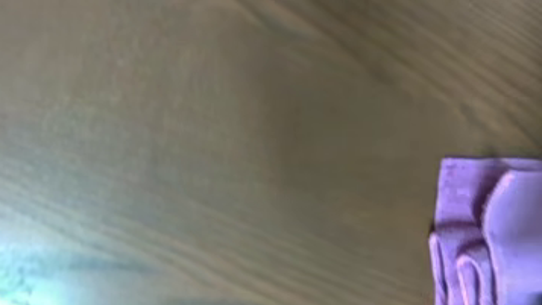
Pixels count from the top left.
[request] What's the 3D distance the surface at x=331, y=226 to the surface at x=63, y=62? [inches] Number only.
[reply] 8.3
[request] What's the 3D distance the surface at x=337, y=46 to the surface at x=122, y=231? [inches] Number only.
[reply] 7.9
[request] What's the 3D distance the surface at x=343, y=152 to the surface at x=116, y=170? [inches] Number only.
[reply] 6.3
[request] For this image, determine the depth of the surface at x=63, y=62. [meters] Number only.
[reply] 0.319
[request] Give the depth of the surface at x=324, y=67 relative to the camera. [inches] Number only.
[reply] 14.2
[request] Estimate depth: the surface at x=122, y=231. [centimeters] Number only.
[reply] 32.0
